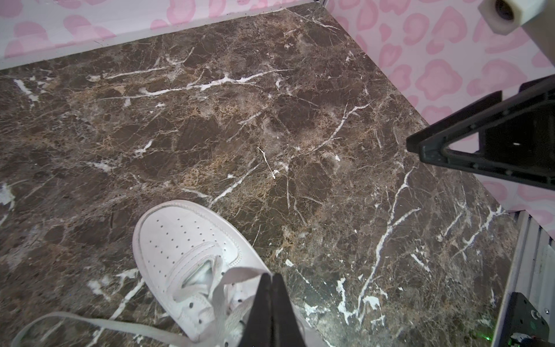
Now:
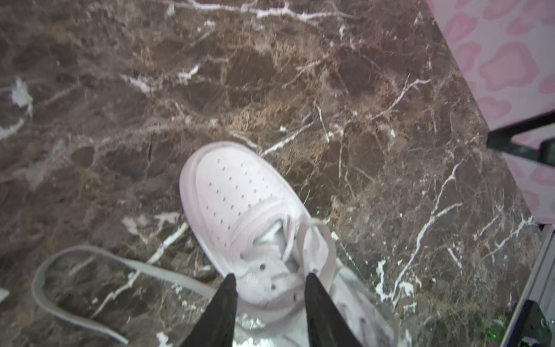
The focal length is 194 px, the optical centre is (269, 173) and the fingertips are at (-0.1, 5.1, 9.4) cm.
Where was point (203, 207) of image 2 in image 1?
[146, 261]
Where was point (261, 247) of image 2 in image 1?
[188, 288]
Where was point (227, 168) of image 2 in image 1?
[164, 225]
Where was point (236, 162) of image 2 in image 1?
[173, 218]
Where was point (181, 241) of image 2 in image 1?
[141, 293]
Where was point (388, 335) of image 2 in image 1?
out of view
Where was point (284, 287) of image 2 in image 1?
[207, 320]
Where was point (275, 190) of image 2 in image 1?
[209, 235]
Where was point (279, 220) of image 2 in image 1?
[208, 261]
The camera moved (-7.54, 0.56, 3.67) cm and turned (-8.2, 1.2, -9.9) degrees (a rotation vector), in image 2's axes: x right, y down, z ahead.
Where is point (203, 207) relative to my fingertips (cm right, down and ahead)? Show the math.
Match in image 1: (146, 261)
Lens distortion: small
With the camera's turn undone = (146, 261) rotated by (8.2, -1.2, 9.9) degrees = (135, 209)
Parallax in x = 135 - 203 = -68 px
Pixels from centre = 135 - 269 = -134 px
Depth = (focal length * move right - pixels from centre * move ahead) / parallax = (194 * (-7.54) - (-134) * 3.67) / (-68) = (-1462.76 - (-491.78)) / (-68) = -970.98 / (-68) = 14.3 cm
Right of the camera: about -4.9 cm
Down from the camera: about 2.3 cm
Offset = (right, down, depth) - fingertips = (-4.9, 2.3, 14.3) - (-0.1, 5.1, 9.4) = (-4.8, -2.8, 4.9) cm
If I closed now, would that point be between the fingertips? no
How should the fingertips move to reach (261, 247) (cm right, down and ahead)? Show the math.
Match in image 1: (188, 288)
Lens distortion: small
With the camera's turn undone = (188, 288) rotated by (8.2, -1.2, 9.9) degrees = (173, 240)
Parallax in x = 173 - 261 = -88 px
Pixels from centre = 173 - 269 = -96 px
Depth = (focal length * move right - pixels from centre * move ahead) / parallax = (194 * (-7.54) - (-96) * 3.67) / (-88) = (-1462.76 - (-352.32)) / (-88) = -1110.44 / (-88) = 12.6 cm
Right of the camera: about -0.6 cm
Down from the camera: about 4.5 cm
Offset = (right, down, depth) - fingertips = (-0.6, 4.5, 12.6) - (-0.1, 5.1, 9.4) = (-0.5, -0.6, 3.2) cm
If I closed now, would that point be between the fingertips? no
